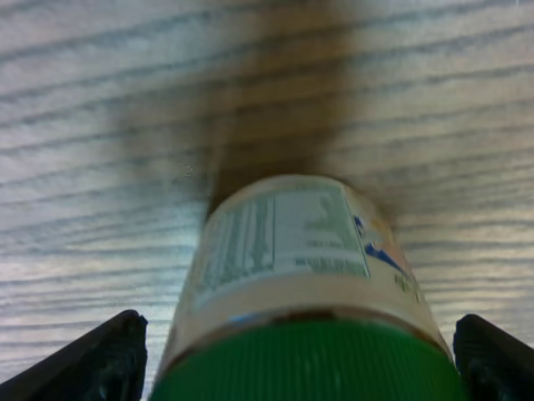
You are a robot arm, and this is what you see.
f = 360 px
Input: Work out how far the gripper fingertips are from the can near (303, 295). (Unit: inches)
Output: 1.2 in
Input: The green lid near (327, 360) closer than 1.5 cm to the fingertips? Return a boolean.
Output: false
